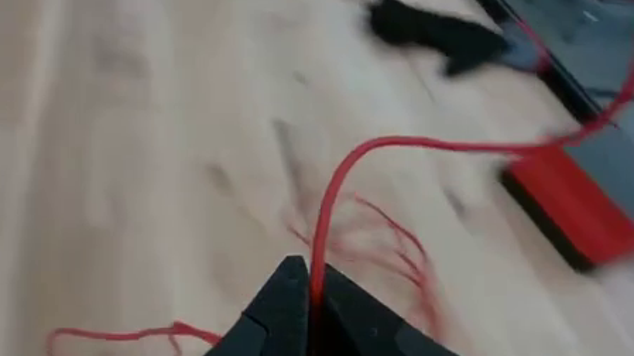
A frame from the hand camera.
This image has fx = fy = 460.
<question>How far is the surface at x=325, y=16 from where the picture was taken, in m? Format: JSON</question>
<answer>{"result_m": 0.504}</answer>
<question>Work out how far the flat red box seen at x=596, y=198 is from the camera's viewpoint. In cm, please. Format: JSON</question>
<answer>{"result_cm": 36.0}</answer>
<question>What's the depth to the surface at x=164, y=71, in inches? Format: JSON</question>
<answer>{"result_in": 14.2}</answer>
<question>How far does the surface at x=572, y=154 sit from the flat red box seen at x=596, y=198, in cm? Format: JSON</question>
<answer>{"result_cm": 3.8}</answer>
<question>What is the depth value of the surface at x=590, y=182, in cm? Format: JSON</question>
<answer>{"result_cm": 36.3}</answer>
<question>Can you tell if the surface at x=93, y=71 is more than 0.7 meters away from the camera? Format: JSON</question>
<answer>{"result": false}</answer>
